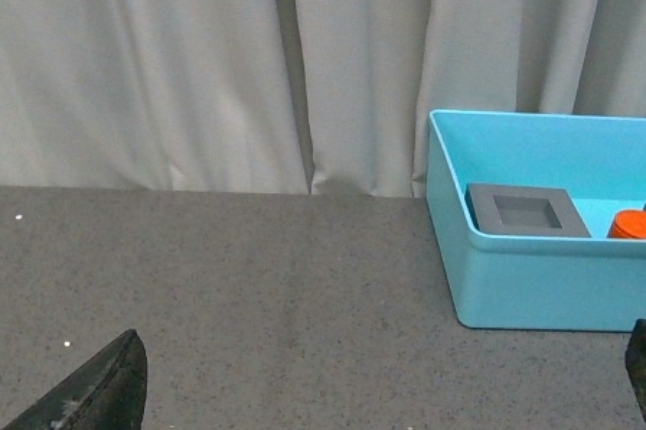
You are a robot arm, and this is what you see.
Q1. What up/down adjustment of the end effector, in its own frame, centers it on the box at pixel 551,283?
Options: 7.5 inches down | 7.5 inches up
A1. 7.5 inches down

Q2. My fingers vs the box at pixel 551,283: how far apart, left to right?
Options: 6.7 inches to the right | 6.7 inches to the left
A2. 6.7 inches to the right

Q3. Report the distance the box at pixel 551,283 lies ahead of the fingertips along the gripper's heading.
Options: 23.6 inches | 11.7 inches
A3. 11.7 inches

